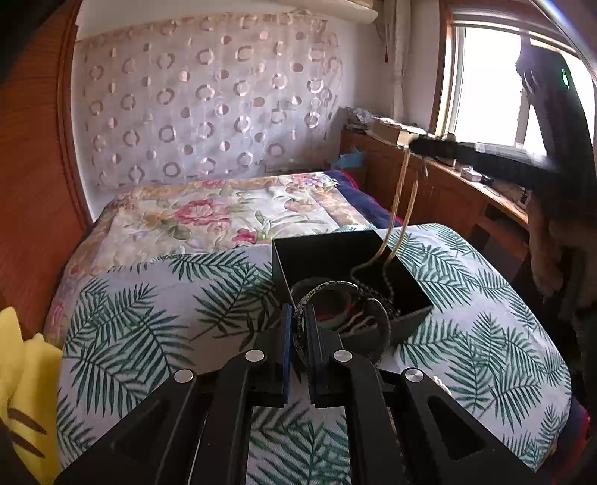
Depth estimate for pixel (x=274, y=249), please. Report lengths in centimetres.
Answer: Looks like 22.8 centimetres.
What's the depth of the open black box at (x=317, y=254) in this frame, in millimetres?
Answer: Somewhere near 261 millimetres.
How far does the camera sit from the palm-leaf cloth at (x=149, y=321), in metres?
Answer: The camera is 0.205 metres from the palm-leaf cloth at (x=149, y=321).
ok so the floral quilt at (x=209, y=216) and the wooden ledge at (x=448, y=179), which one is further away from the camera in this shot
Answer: I'd go with the wooden ledge.
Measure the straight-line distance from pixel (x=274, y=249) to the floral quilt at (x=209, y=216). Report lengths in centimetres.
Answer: ~79.5 centimetres
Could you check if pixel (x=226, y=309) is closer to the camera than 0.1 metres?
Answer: Nope.
